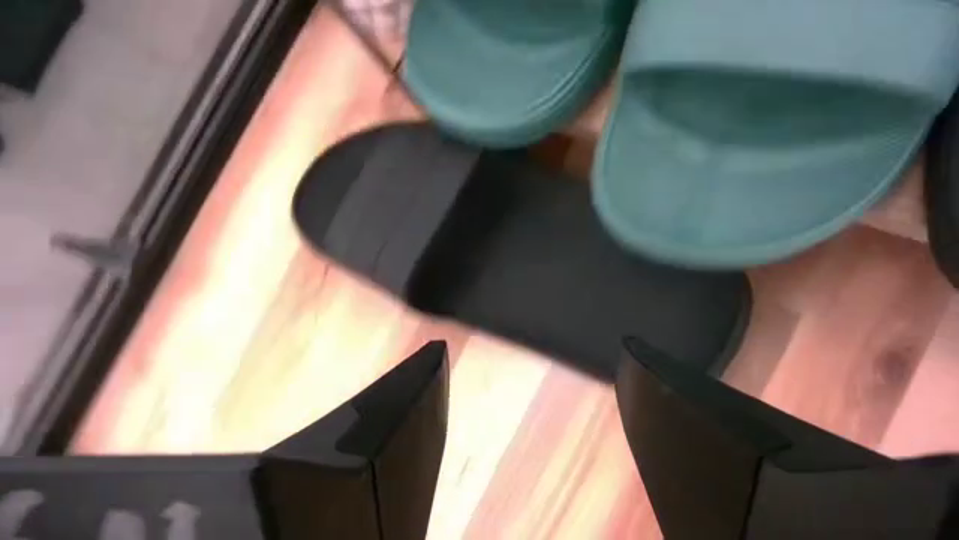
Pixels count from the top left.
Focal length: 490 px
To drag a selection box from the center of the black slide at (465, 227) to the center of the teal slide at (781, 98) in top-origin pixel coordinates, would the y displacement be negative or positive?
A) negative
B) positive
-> A
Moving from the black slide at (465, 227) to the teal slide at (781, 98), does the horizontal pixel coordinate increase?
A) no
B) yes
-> B
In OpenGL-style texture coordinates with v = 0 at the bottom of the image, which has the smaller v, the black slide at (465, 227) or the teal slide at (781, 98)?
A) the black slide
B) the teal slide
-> A
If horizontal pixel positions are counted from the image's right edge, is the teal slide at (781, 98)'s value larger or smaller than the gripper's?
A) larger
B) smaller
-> B
